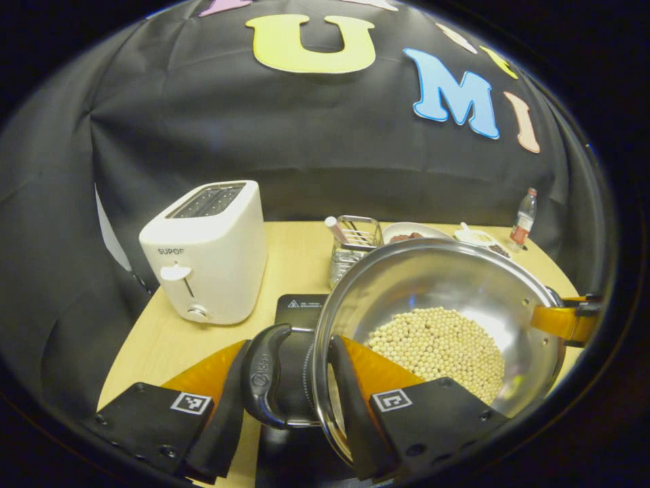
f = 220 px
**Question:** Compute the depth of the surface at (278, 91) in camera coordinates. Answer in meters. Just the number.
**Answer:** 0.369

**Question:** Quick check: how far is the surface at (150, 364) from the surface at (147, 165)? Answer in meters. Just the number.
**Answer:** 0.538

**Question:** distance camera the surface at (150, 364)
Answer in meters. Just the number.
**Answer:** 0.190

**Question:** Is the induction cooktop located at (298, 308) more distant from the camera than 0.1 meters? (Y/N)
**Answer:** Y

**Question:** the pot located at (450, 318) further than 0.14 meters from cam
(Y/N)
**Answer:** Y

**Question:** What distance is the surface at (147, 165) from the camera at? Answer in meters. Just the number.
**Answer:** 0.394

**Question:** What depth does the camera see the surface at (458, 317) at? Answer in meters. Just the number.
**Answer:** 0.221

